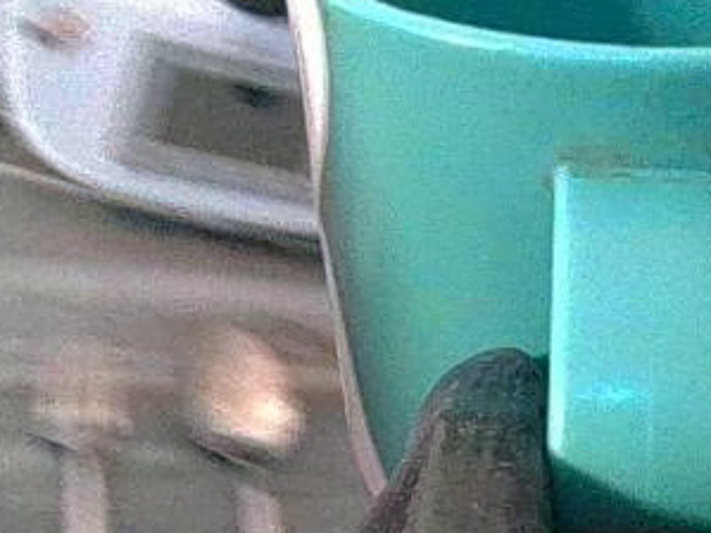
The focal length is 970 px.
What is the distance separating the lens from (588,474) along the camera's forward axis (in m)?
0.069

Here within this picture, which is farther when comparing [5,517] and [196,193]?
[196,193]

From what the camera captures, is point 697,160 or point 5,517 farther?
point 5,517

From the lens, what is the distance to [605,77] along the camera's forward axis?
0.278 ft

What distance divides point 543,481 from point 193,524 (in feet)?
0.841

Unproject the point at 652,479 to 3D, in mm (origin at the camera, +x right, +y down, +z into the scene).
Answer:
(22, 16, 68)

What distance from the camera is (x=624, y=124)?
8.7cm

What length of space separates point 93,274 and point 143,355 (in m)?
0.092

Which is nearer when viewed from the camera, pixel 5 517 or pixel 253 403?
pixel 5 517

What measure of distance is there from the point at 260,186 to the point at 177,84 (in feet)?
0.248

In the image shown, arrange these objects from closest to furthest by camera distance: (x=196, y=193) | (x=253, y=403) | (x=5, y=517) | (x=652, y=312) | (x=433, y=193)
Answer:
1. (x=652, y=312)
2. (x=433, y=193)
3. (x=5, y=517)
4. (x=253, y=403)
5. (x=196, y=193)

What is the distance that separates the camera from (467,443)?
7.2cm

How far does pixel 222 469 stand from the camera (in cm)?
34.0

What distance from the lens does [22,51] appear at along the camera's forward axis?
1.867 ft

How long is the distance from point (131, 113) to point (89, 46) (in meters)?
0.046

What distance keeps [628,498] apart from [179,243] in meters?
0.503

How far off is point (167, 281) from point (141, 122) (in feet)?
0.358

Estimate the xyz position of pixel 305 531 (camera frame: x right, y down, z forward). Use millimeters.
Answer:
(-16, 86, 315)

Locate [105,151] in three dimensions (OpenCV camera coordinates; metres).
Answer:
(-0.133, -0.062, 0.556)

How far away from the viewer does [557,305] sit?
7.9 cm

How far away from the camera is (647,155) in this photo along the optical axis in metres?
0.088

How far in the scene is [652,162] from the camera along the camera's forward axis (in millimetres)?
89

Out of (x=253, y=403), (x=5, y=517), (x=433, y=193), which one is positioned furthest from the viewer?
(x=253, y=403)
